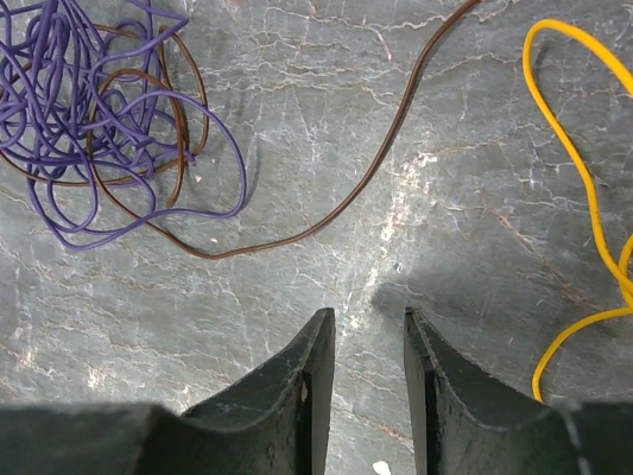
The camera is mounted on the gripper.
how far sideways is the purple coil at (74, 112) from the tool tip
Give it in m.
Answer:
0.124 left
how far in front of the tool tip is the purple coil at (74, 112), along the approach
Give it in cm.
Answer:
9.4
